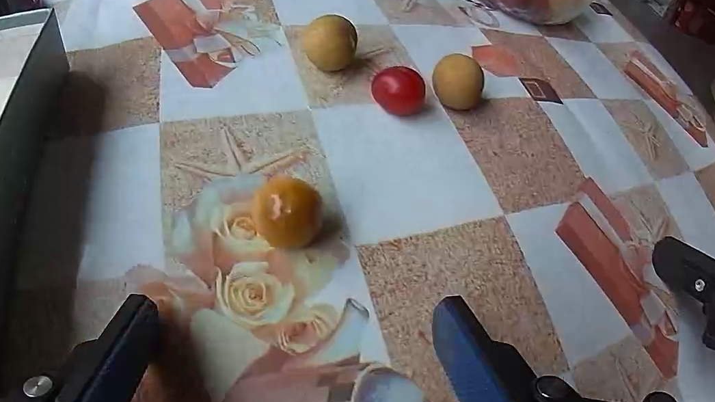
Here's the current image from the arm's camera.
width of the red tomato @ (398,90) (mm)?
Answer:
24 millimetres.
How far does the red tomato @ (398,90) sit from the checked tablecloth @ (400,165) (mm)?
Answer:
32 millimetres.
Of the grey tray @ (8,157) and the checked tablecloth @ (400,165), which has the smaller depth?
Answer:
The grey tray.
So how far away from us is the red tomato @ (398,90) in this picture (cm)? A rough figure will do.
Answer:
17 centimetres.
